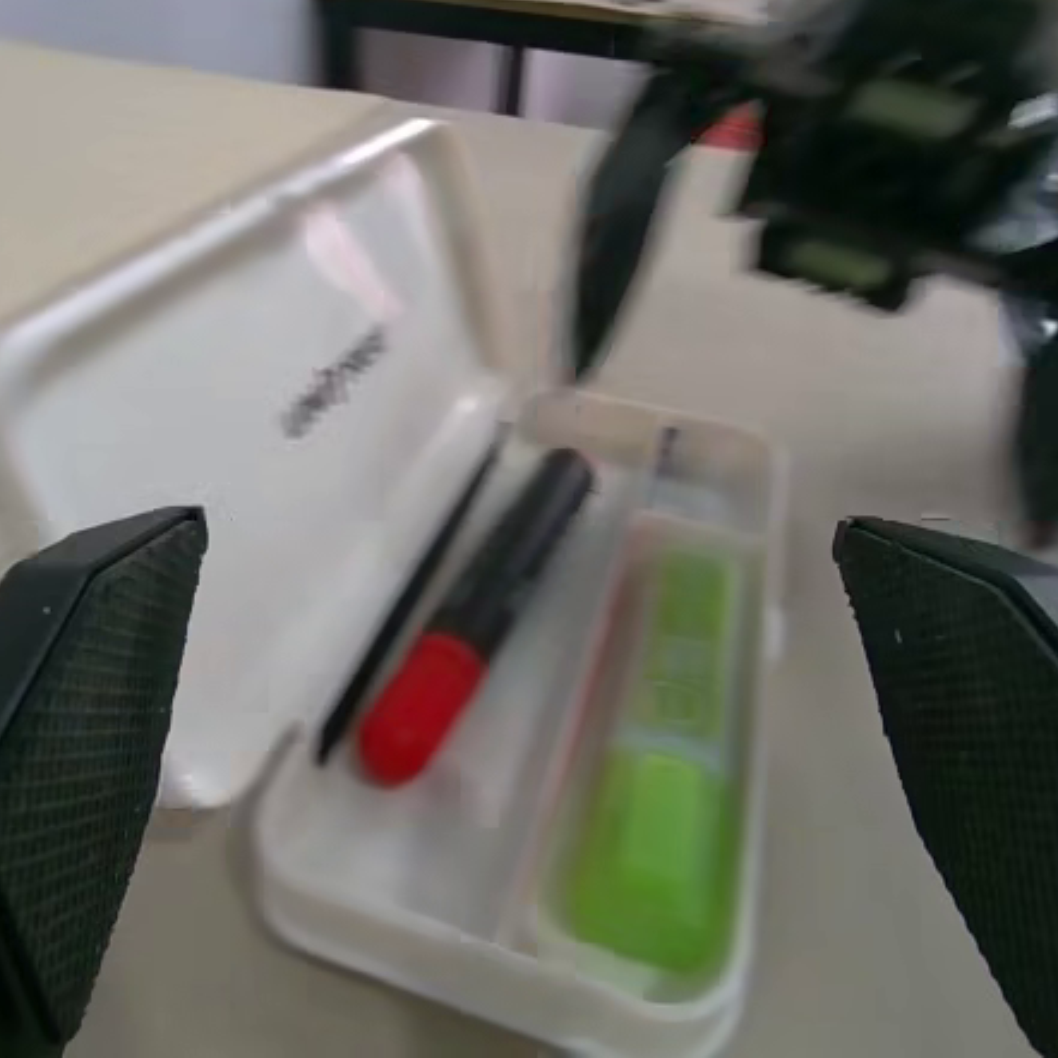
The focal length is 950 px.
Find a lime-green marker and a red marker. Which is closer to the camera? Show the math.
Lime-green marker: pixel (648, 752), depth: about 20.3 cm
Red marker: pixel (464, 632), depth: about 22.3 cm
Comparison: 20.3 < 22.3
Closer to the camera: lime-green marker
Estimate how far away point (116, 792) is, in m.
0.075
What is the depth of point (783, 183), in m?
0.191
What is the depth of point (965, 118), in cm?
17.2
